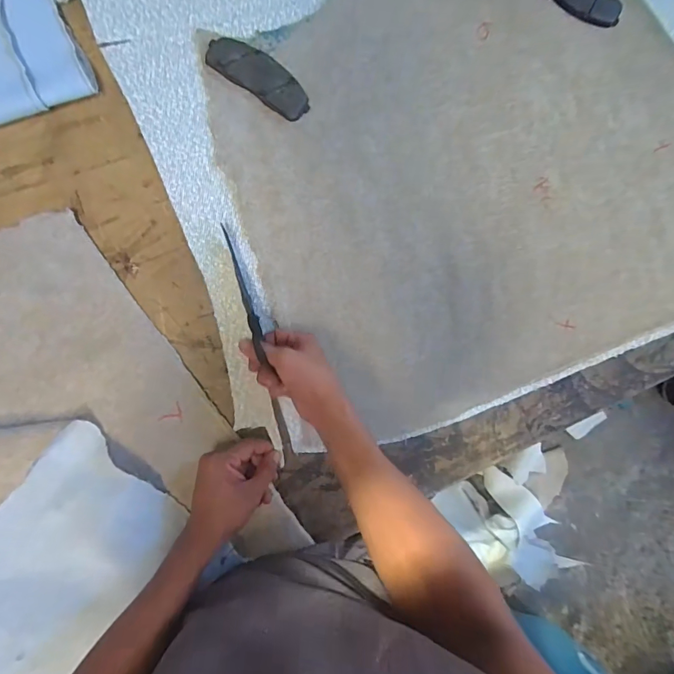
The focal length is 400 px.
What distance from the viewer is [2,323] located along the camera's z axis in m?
0.48

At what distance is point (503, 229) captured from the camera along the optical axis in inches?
23.00

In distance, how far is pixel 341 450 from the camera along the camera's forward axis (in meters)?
0.41

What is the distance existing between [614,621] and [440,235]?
187.9 centimetres

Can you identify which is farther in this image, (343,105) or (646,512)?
(646,512)

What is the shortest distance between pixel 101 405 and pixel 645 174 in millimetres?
844

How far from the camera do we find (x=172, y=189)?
0.51 meters

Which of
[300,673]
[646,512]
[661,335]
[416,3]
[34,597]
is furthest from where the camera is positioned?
[646,512]

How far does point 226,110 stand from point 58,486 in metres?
0.52

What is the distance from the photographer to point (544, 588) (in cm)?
158.6

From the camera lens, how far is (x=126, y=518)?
1.573 ft

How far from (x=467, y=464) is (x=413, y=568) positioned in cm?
25.0

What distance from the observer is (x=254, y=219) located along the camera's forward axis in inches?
20.42

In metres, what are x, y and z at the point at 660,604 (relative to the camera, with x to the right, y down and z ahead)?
(1.245, 1.027, 1.679)

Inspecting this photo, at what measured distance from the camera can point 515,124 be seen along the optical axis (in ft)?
1.92

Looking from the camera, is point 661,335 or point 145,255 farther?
point 661,335

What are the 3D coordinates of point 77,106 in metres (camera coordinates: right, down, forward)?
(-0.333, -0.296, 0.485)

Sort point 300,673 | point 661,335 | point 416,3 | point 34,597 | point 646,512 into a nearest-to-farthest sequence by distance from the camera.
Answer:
point 300,673 → point 34,597 → point 416,3 → point 661,335 → point 646,512

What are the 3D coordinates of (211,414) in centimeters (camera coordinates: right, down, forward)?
(-16.2, 9.8, 51.6)

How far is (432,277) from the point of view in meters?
0.56

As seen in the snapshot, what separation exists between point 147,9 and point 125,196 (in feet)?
0.82

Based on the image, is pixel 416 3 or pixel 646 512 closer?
pixel 416 3

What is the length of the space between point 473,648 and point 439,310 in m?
0.37
